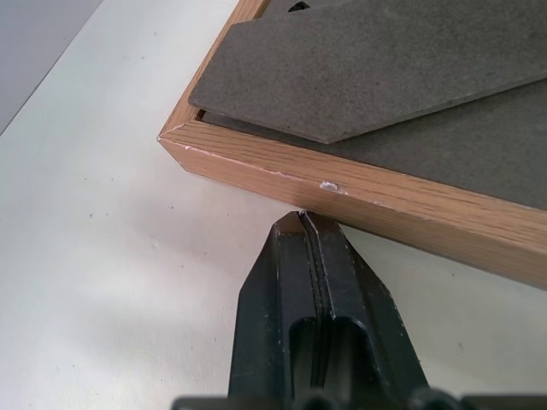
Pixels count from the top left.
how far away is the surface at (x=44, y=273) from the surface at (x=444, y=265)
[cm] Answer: about 12.5 centimetres
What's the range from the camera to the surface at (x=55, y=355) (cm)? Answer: about 10.0 centimetres
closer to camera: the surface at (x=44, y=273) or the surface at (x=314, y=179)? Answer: the surface at (x=314, y=179)
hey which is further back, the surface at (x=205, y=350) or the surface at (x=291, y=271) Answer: the surface at (x=205, y=350)
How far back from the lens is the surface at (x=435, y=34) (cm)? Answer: about 8.3 centimetres
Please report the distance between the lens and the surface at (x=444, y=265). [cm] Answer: about 8.7 centimetres
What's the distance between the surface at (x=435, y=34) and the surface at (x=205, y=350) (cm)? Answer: about 10.2 centimetres
